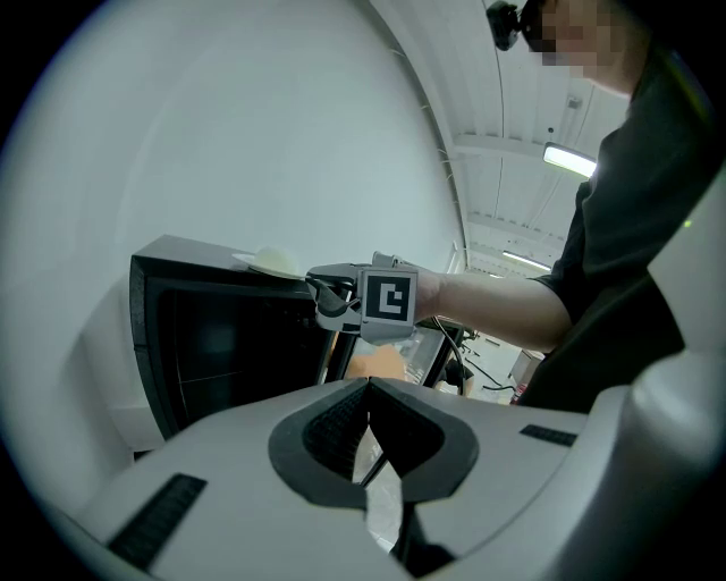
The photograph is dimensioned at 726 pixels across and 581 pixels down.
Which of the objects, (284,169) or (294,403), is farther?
(284,169)

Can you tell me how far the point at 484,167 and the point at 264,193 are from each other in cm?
254.6

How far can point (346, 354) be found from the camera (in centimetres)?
37.2

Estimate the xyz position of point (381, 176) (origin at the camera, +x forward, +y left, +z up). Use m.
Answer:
(1.088, -0.120, 0.829)

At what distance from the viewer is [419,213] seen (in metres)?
1.675

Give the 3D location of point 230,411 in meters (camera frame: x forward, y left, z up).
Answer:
(0.055, 0.060, -0.053)

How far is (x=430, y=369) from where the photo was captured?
520mm

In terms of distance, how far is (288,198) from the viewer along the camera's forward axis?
0.687 m

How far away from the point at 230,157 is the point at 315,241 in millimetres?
556

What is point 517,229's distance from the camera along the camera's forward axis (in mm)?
2446

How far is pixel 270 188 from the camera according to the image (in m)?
0.606

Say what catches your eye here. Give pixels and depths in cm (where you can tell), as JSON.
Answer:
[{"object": "fridge", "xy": [214, 339], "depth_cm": 41.4}, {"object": "plate", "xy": [248, 261]}]

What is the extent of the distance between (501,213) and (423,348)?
3365 millimetres

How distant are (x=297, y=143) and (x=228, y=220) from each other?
18.10 inches

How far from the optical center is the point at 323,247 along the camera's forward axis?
953 mm

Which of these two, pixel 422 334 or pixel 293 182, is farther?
pixel 293 182

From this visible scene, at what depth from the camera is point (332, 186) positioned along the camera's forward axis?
33.19 inches

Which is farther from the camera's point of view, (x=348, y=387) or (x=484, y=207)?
(x=484, y=207)
